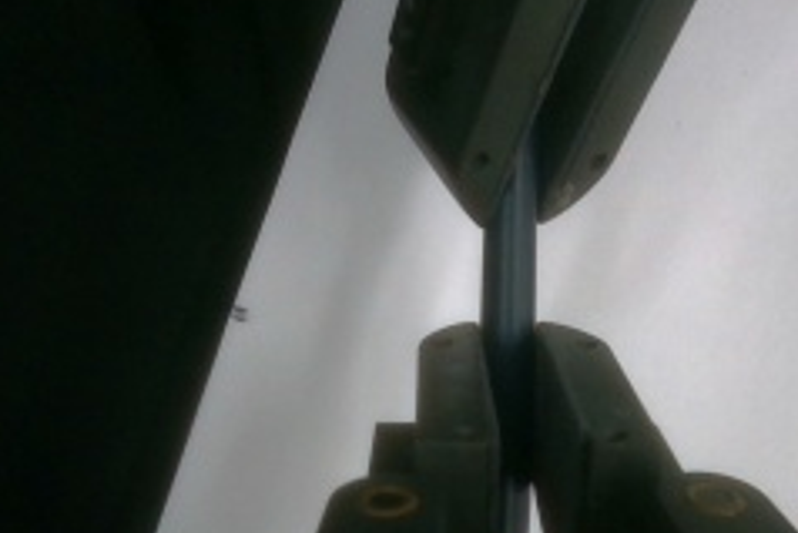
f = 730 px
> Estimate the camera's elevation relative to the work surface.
~15.2 cm
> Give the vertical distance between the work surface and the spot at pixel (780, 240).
~0.0 cm
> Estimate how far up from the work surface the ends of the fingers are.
~4.3 cm
